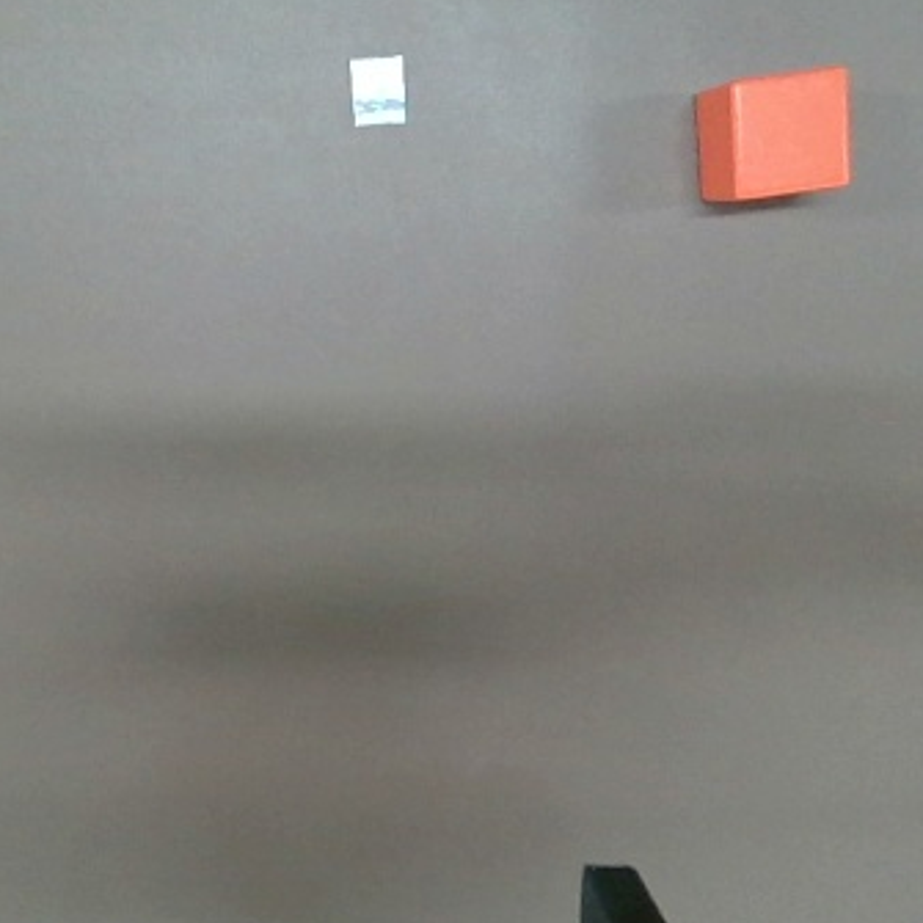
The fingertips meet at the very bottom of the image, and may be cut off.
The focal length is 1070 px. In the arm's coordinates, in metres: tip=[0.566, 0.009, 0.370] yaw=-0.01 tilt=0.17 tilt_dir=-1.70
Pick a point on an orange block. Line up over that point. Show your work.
Orange block: pixel (772, 130)
Where the gripper would land: (329, 416)
Gap right in the image ~ 0.191 m
Gap up in the image ~ 0.127 m
Image right, in the arm's axes = (cos(yaw), sin(yaw)) = (cos(-0.01), sin(-0.01)) = (1.000, -0.010)
Image up, in the arm's axes = (-sin(yaw), cos(yaw)) = (0.010, 1.000)
Move = gap right * image right + gap up * image up = 0.191 * (1.000, -0.010) + 0.127 * (0.010, 1.000) = (0.192, 0.125) m
Goal = tip + move = (0.566, 0.009) + (0.192, 0.125) = (0.758, 0.134) m
Length of the move = sqrt(0.192**2 + 0.125**2) = 0.229 m
Lined up before the move (within 0.02 m)? 0.229 >= 0.02, so no
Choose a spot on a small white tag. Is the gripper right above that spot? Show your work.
Small white tag: pixel (378, 81)
Where the gripper would land: (329, 416)
Gap right in the image ~ 0.025 m
Gap up in the image ~ 0.154 m
Image right, in the arm's axes = (cos(yaw), sin(yaw)) = (cos(-0.01), sin(-0.01)) = (1.000, -0.010)
Image up, in the arm's axes = (-sin(yaw), cos(yaw)) = (0.010, 1.000)
Move = gap right * image right + gap up * image up = 0.025 * (1.000, -0.010) + 0.154 * (0.010, 1.000) = (0.027, 0.154) m
Goal = tip + move = (0.566, 0.009) + (0.027, 0.154) = (0.593, 0.163) m
Length of the move = sqrt(0.027**2 + 0.154**2) = 0.156 m
Lined up (within 0.02 m)? 0.156 >= 0.02, so no
